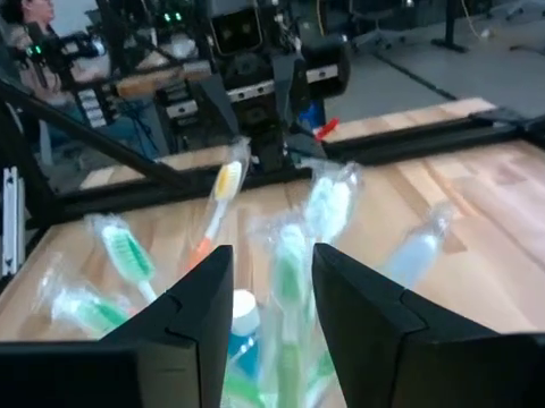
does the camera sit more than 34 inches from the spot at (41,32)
yep
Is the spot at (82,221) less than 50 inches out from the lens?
yep
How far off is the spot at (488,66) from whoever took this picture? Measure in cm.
331.7 centimeters
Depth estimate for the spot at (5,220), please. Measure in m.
0.487 meters
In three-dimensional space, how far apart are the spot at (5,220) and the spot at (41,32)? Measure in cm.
131.9 centimeters
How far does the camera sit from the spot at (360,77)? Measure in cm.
371.6 centimeters
